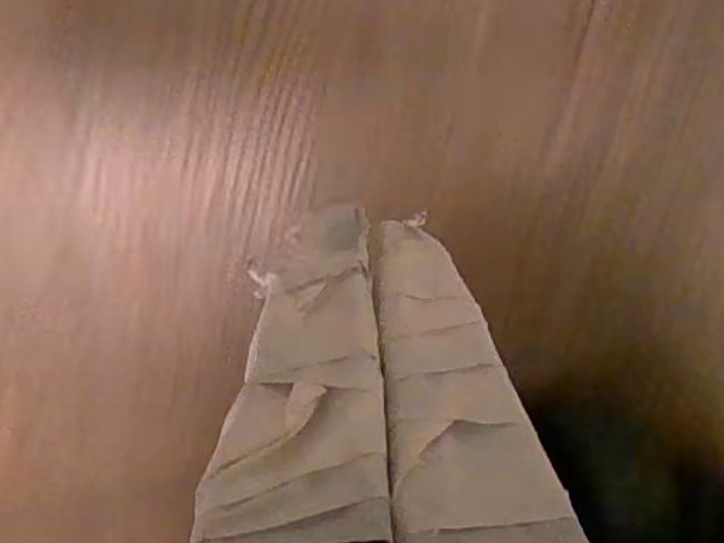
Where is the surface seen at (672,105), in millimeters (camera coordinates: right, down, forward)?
(178, -96, 556)

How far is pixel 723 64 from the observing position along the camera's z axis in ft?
1.80

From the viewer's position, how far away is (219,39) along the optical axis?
42.7 cm

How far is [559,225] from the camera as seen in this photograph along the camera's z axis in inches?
22.92

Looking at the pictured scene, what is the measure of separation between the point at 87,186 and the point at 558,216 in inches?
11.27

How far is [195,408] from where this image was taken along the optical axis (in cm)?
54.7

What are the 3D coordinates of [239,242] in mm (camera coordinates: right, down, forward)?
(-67, -16, 499)

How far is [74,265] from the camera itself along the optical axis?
468 mm

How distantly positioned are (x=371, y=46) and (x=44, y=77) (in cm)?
15.8

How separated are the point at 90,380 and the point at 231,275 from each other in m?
0.10

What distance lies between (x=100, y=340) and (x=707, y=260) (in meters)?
0.41

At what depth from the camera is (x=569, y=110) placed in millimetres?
529

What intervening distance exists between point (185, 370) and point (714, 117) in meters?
0.35

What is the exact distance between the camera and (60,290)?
474 millimetres

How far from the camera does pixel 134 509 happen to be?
0.57 m

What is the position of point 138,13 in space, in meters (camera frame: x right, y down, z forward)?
(-0.100, -0.115, 0.405)

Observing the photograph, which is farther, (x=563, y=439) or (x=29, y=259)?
(x=563, y=439)

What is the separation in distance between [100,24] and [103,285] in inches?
5.67

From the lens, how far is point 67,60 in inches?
15.93
